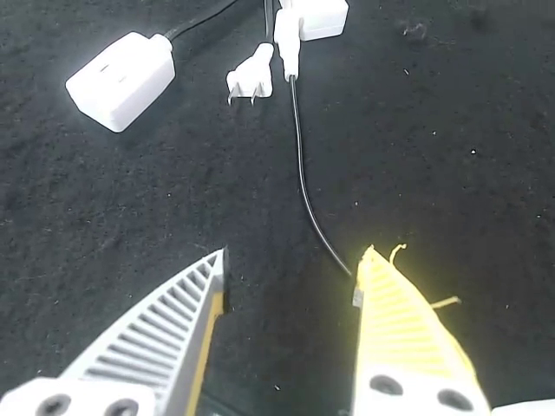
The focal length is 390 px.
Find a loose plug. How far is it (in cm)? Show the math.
Pixel: (249, 82)
Endpoints: (228, 73), (270, 73)
Size in the image = 270 - 228 = 42 px
Actual size ~ 2.3 cm
Depth = focal length * actual size / size in the image = 390 * 2.3 / 42 = 21.4 cm
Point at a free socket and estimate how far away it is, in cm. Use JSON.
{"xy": [122, 79], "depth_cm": 19.5}
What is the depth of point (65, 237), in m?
0.177
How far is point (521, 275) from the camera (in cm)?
18.8
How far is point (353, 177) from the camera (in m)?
0.206
